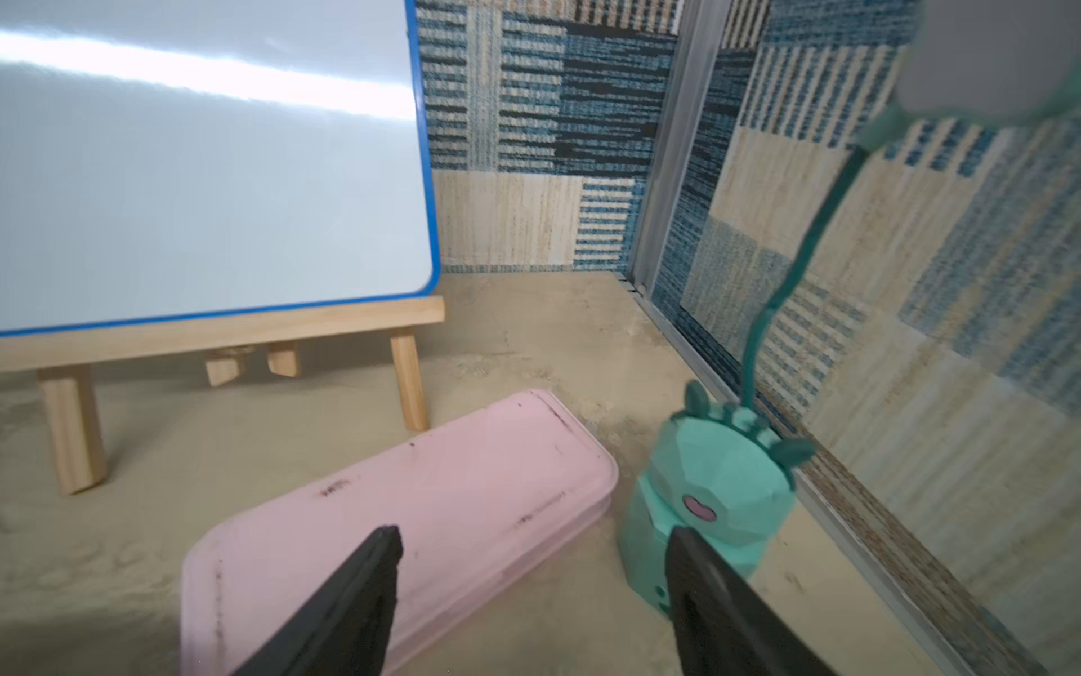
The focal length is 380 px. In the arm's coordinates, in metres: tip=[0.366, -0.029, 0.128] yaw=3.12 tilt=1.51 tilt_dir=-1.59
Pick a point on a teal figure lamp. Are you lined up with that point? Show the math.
Teal figure lamp: pixel (974, 43)
Spot straight below the gripper: below the picture
Error right in the picture ≈ 0.093 m
Error up in the picture ≈ 0.053 m
Picture right, in the arm's axes = (cos(yaw), sin(yaw)) = (cos(3.12), sin(3.12)) = (-1.000, 0.022)
Picture up, in the arm's axes = (-sin(yaw), cos(yaw)) = (-0.022, -1.000)
Move = error right * picture right + error up * picture up = 0.093 * (-1.000, 0.022) + 0.053 * (-0.022, -1.000) = (-0.094, -0.051) m
New position = tip + move = (0.366, -0.029) + (-0.094, -0.051) = (0.272, -0.080) m
Length of the move = sqrt((-0.094)^2 + (-0.051)^2) = 0.107 m
Lined up (within 0.02 m)? 0.107 >= 0.02, so no
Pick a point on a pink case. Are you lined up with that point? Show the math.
Pink case: pixel (490, 491)
Spot straight below the gripper: below the picture
Error right in the picture ≈ -0.019 m
Error up in the picture ≈ 0.079 m
Picture right, in the arm's axes = (cos(yaw), sin(yaw)) = (cos(3.12), sin(3.12)) = (-1.000, 0.022)
Picture up, in the arm's axes = (-sin(yaw), cos(yaw)) = (-0.022, -1.000)
Move = error right * picture right + error up * picture up = -0.019 * (-1.000, 0.022) + 0.079 * (-0.022, -1.000) = (0.017, -0.079) m
New position = tip + move = (0.366, -0.029) + (0.017, -0.079) = (0.383, -0.108) m
Length of the move = sqrt(0.017^2 + (-0.079)^2) = 0.081 m
Lined up (within 0.02 m)? 0.081 >= 0.02, so no
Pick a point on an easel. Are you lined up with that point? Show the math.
Easel: pixel (257, 329)
Spot straight below the gripper: below the picture
Error right in the picture ≈ -0.152 m
Error up in the picture ≈ 0.122 m
Picture right, in the arm's axes = (cos(yaw), sin(yaw)) = (cos(3.12), sin(3.12)) = (-1.000, 0.022)
Picture up, in the arm's axes = (-sin(yaw), cos(yaw)) = (-0.022, -1.000)
Move = error right * picture right + error up * picture up = -0.152 * (-1.000, 0.022) + 0.122 * (-0.022, -1.000) = (0.149, -0.125) m
New position = tip + move = (0.366, -0.029) + (0.149, -0.125) = (0.515, -0.154) m
Length of the move = sqrt(0.149^2 + (-0.125)^2) = 0.194 m
Lined up (within 0.02 m)? 0.194 >= 0.02, so no
